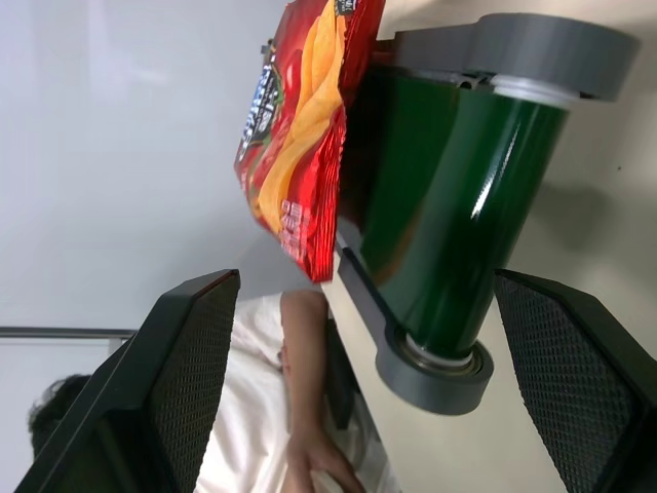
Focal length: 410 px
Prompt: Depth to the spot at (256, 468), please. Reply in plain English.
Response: From the viewpoint of this photo, the spot at (256, 468) is 611 mm away.

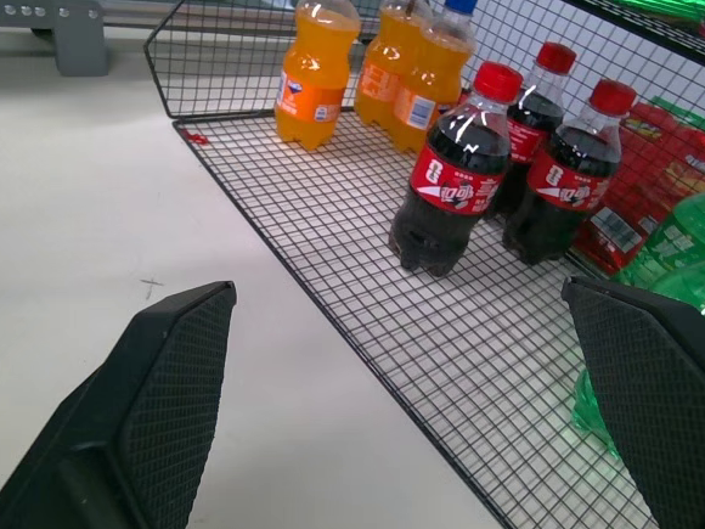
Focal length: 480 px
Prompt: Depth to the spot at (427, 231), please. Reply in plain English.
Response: From the viewpoint of this photo, the spot at (427, 231) is 362 mm away.

